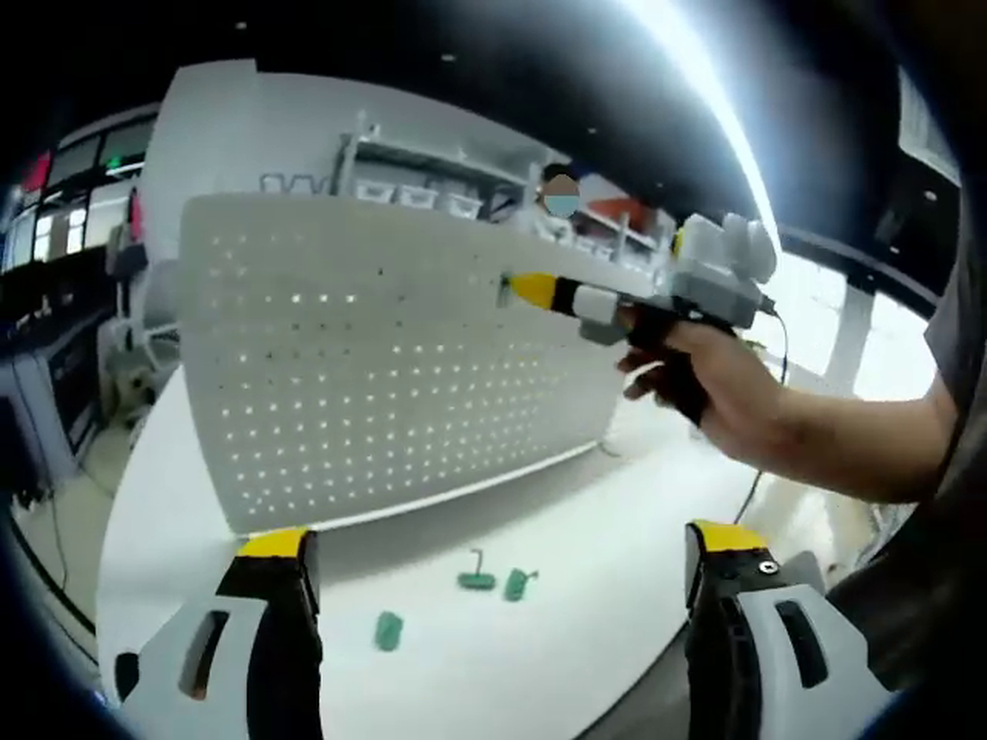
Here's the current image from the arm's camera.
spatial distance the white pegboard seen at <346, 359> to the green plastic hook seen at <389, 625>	26.7 cm
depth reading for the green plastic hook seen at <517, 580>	33.1 cm
